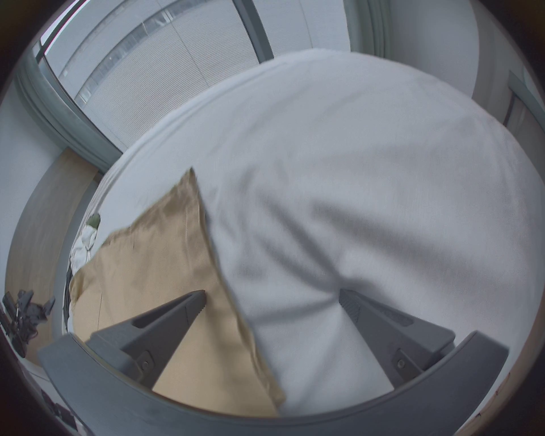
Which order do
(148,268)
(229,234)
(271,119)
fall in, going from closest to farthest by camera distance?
(229,234)
(148,268)
(271,119)

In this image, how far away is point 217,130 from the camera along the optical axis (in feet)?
0.76

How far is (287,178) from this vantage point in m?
0.12

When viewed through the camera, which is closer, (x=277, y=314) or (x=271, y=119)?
(x=277, y=314)

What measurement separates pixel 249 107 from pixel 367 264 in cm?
31.4

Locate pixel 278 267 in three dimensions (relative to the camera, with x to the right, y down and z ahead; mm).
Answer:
(4, 31, 91)

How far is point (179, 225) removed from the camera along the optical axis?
0.460 feet

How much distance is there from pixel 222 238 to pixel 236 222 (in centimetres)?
1.7

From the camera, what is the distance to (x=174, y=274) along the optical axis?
0.382 ft

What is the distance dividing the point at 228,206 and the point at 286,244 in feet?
0.21

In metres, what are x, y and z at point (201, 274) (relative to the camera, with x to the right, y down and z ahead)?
(-0.056, 0.044, 0.106)

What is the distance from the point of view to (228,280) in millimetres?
97

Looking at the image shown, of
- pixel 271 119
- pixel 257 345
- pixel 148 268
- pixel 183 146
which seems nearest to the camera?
pixel 257 345

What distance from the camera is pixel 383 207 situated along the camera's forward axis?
0.279 feet

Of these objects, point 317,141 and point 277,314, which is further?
point 317,141

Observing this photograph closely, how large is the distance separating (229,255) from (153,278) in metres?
0.10

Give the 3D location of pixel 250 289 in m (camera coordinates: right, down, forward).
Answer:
(-0.014, 0.046, 0.090)

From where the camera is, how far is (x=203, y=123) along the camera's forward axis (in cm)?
28.4

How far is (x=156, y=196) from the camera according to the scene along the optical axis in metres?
0.19

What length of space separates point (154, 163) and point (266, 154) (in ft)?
1.03

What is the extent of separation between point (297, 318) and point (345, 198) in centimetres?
8.4

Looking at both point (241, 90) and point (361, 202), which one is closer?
point (361, 202)

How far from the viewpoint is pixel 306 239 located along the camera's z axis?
9.2 centimetres
